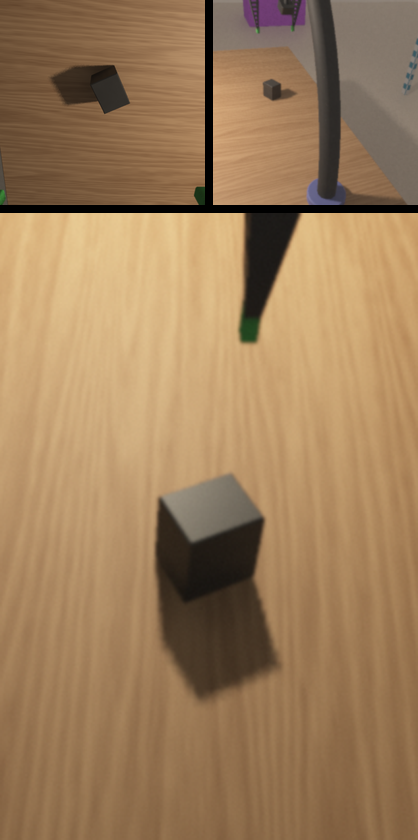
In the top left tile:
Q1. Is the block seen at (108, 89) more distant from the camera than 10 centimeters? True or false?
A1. True.

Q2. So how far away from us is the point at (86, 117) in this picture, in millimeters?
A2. Approximately 362 millimeters.

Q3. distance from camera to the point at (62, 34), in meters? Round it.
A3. It's roughly 0.31 meters from the lens.

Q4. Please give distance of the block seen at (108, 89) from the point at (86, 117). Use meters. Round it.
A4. ~0.10 meters

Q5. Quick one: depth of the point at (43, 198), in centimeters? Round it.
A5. It's roughly 43 centimeters from the lens.

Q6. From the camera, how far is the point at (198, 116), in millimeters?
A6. 365 millimeters.

